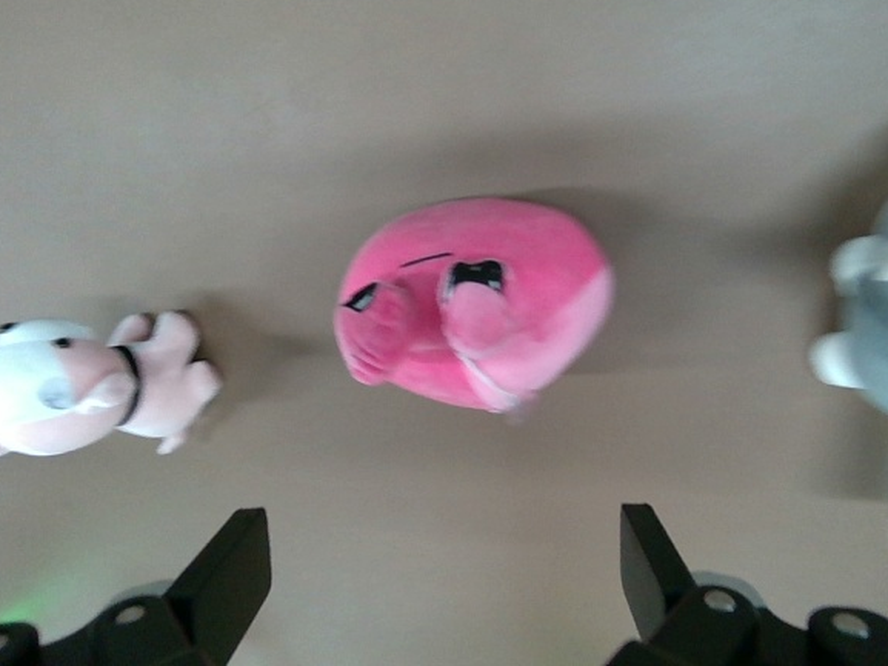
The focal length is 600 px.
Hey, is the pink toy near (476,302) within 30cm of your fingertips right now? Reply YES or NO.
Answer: YES
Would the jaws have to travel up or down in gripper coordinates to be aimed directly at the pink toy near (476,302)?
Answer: up
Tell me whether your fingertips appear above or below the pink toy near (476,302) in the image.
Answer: below
